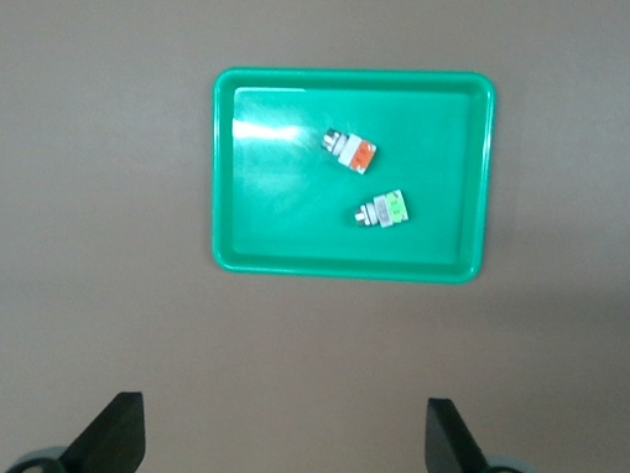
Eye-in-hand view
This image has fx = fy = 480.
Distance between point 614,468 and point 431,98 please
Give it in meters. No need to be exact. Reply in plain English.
A straight line from point 614,468 to point 431,98 would be 0.55 meters long.
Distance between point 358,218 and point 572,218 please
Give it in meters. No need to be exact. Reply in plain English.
A straight line from point 358,218 to point 572,218 would be 0.27 meters long.
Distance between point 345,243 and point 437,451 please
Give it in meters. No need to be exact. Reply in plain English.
A straight line from point 345,243 to point 437,451 would be 0.49 meters long.
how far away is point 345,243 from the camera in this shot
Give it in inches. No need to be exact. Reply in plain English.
Point 345,243 lies at roughly 25 inches from the camera.
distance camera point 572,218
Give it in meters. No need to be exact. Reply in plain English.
From where the picture was taken, point 572,218 is about 0.60 meters away.
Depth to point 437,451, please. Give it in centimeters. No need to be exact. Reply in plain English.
From the lens, point 437,451 is about 14 centimeters away.
